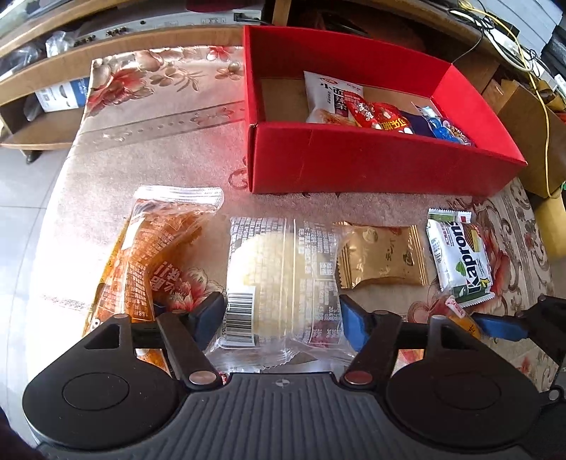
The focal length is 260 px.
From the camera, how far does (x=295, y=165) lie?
0.561 ft

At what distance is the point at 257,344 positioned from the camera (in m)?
0.124

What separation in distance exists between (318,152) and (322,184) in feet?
0.124

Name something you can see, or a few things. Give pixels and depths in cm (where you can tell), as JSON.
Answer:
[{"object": "red box", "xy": [371, 166], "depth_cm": 17.8}, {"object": "clear-wrapped bun", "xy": [261, 279]}]

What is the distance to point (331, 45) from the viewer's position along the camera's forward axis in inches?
9.40

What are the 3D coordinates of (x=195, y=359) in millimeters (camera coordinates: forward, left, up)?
(68, 25, -35)

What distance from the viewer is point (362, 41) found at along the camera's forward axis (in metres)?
0.234

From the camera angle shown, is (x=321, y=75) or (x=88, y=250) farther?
(x=321, y=75)

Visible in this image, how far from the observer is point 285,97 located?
25.4cm

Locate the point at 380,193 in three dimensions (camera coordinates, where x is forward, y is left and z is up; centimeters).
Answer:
(21.5, -8.5, 3.9)

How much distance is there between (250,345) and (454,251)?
6.70 inches

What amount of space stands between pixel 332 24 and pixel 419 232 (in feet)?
1.135

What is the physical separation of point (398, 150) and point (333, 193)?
64 millimetres

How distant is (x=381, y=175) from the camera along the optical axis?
18.9 cm

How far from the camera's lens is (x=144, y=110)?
0.744 feet

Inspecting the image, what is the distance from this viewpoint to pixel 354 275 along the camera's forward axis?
0.175 m

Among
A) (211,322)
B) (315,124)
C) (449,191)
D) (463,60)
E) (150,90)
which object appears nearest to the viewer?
(211,322)

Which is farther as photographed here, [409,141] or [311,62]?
[311,62]
